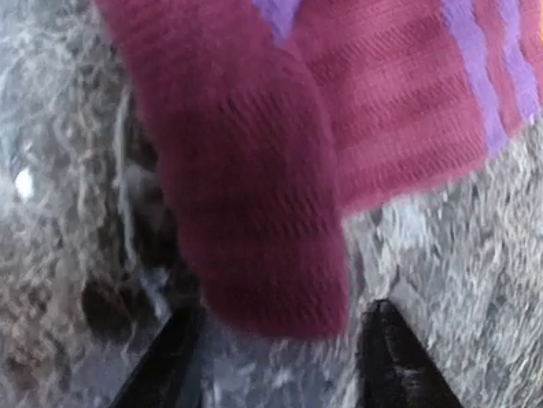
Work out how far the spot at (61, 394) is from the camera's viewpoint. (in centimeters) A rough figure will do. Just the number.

9

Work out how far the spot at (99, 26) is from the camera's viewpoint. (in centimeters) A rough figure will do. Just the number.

7

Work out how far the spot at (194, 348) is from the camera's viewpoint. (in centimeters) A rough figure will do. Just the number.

7

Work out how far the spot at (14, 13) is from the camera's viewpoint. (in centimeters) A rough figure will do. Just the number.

7

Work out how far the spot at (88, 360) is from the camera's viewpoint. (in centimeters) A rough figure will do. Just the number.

9

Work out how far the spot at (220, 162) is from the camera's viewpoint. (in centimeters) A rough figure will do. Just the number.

6

